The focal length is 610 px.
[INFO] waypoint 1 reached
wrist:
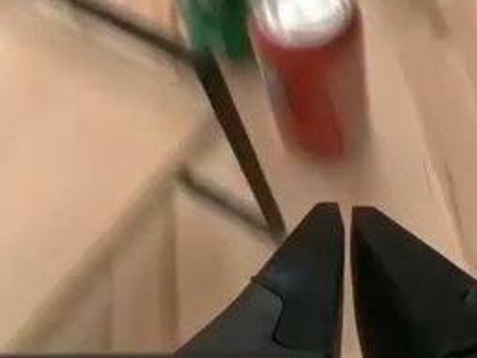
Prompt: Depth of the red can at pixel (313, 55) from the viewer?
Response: 321mm.

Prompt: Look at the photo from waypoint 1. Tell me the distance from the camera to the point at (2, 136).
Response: 291mm.

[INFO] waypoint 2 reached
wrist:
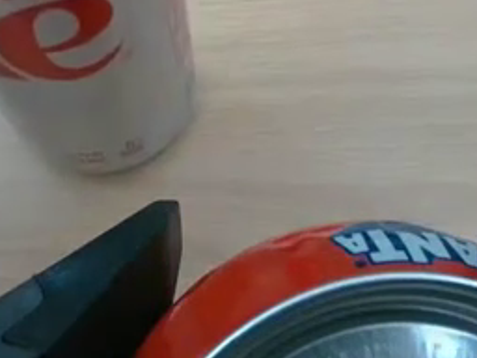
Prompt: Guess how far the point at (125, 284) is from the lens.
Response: 79mm.

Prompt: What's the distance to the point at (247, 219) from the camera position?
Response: 209mm.

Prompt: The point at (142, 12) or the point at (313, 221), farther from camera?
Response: The point at (313, 221).

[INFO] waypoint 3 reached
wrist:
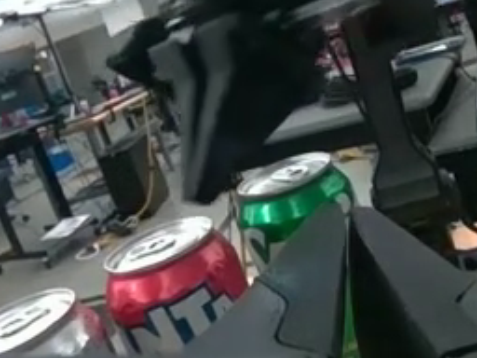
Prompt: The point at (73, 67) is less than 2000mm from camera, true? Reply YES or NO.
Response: NO.

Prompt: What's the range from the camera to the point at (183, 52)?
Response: 278mm.

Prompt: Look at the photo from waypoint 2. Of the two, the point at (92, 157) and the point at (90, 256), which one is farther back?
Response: The point at (92, 157).

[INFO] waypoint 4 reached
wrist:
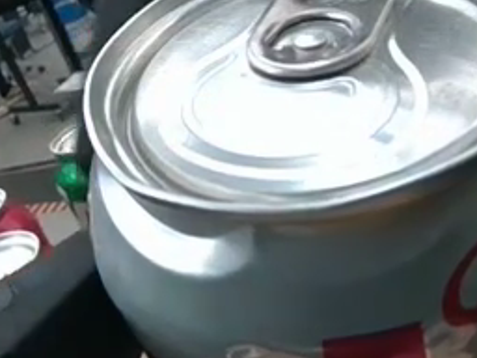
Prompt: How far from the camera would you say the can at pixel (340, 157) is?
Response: 59mm.

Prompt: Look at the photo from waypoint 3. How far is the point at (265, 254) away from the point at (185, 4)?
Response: 133mm.

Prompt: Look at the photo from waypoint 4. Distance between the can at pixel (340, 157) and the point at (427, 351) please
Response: 24mm.

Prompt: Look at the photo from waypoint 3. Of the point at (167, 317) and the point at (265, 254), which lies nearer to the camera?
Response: The point at (167, 317).

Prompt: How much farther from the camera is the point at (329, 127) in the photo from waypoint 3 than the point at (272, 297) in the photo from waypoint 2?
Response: 963mm.

